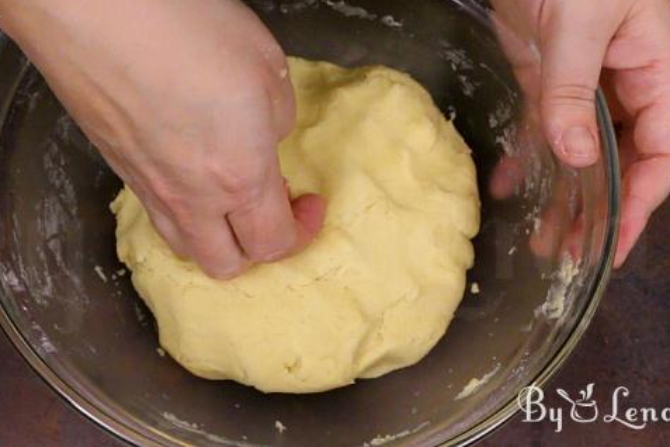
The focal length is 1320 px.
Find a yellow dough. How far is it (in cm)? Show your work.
Pixel: (350, 257)
Edges: (195, 373), (454, 128)
Size in the image = √((454 − 195)² + (373 − 128)²) = 357 px
True size ≈ 14.5 cm
Depth = focal length × true size / size in the image = 1320 × 14.5 / 357 = 53.6 cm
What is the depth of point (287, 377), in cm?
53.3
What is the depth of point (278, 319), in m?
0.529
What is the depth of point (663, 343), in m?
0.578
